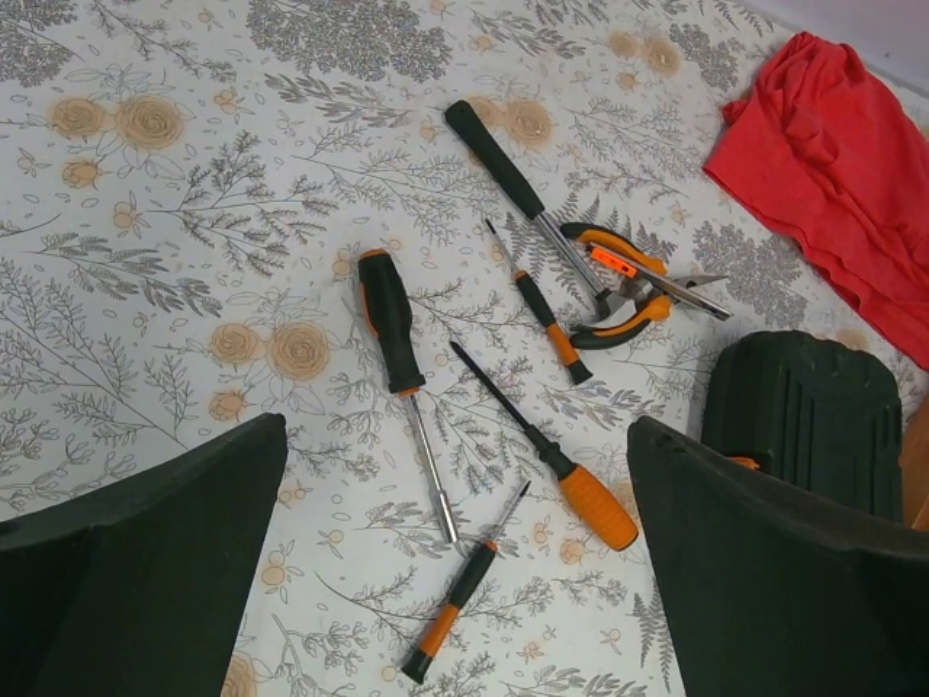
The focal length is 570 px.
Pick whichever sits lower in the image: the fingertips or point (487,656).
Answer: Point (487,656) is lower in the image.
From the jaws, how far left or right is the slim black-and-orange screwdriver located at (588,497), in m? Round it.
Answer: My estimate is 0.09 metres right.
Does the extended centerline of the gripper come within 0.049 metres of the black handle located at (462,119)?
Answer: no
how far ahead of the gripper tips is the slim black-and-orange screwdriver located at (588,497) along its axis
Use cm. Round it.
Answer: Estimated 9 centimetres.
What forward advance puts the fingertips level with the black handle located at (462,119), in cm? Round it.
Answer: Around 33 centimetres forward.
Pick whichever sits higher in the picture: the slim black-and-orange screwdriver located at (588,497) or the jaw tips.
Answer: In the picture, the jaw tips appear higher than the slim black-and-orange screwdriver located at (588,497).
